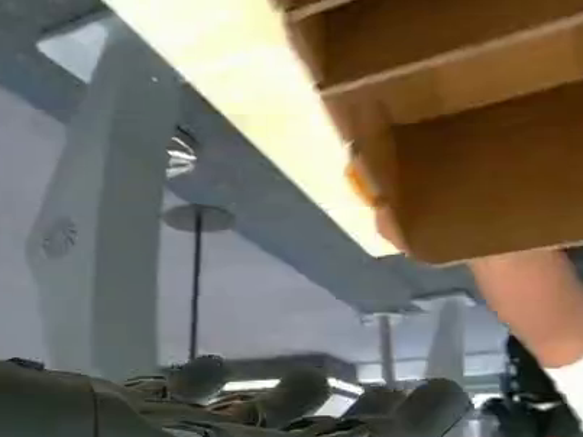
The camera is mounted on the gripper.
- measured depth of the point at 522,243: 22.4 centimeters
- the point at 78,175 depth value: 137.5 centimeters
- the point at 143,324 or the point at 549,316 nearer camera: The point at 549,316
